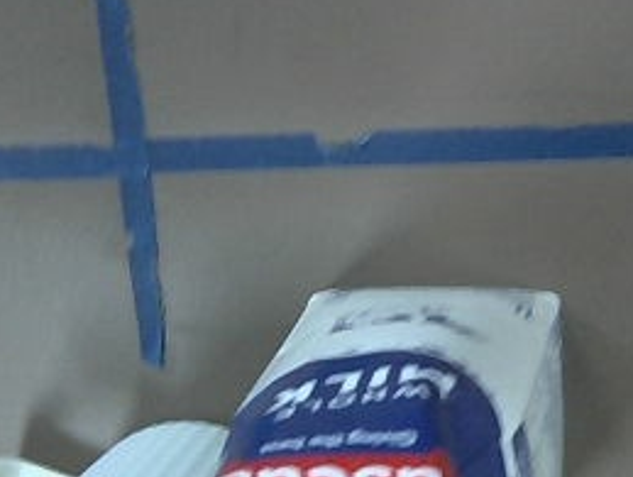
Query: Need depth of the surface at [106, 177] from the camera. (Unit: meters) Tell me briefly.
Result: Roughly 0.35 metres from the viewpoint.
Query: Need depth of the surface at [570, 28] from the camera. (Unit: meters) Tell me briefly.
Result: Roughly 0.31 metres from the viewpoint.
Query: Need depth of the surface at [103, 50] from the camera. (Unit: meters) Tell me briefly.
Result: Roughly 0.34 metres from the viewpoint.
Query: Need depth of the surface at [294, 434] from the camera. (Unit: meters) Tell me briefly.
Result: Roughly 0.19 metres from the viewpoint.
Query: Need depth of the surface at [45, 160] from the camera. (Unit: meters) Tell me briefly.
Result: Roughly 0.35 metres from the viewpoint.
